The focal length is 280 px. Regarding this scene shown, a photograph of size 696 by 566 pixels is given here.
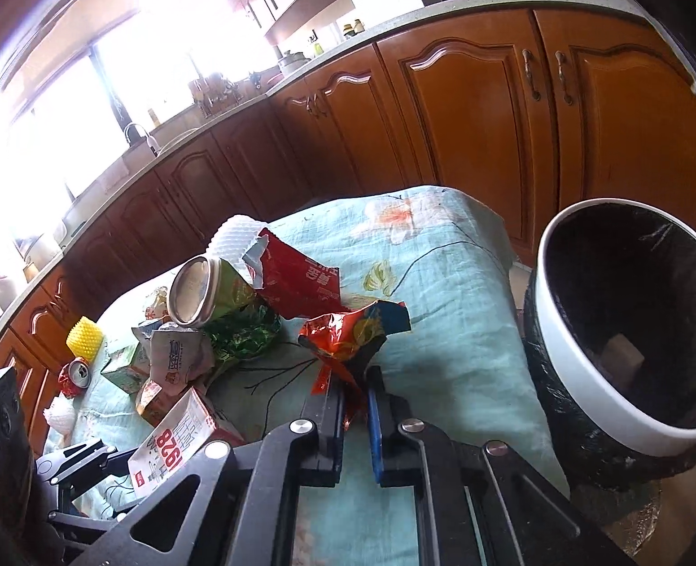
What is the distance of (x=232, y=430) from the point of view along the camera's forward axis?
0.149 m

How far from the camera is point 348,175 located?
1190mm

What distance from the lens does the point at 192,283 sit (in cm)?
16.1

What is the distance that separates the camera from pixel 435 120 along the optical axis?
0.633 m

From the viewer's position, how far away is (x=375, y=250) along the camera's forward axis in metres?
0.242

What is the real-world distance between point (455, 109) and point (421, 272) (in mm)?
602

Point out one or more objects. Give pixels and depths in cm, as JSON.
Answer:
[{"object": "white-rimmed trash bin", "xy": [566, 352], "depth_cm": 10.1}, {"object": "orange-red snack wrapper", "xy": [346, 333], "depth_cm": 10.3}]

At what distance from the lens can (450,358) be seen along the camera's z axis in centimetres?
14.0

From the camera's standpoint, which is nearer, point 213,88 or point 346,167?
point 346,167

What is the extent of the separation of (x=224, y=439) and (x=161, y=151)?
179.3 centimetres

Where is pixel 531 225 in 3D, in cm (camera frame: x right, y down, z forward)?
(48.1, -16.0, 59.7)

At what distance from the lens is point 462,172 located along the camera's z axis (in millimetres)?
690

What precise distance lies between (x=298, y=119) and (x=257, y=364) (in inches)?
51.73

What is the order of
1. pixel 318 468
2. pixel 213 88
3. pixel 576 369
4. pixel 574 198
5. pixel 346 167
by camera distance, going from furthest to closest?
1. pixel 213 88
2. pixel 346 167
3. pixel 574 198
4. pixel 576 369
5. pixel 318 468

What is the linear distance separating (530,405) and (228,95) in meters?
1.988

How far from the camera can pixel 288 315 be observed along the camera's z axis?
0.583 feet

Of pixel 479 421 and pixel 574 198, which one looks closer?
pixel 479 421

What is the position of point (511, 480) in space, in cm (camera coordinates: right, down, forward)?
(4.4, 5.2, 5.0)
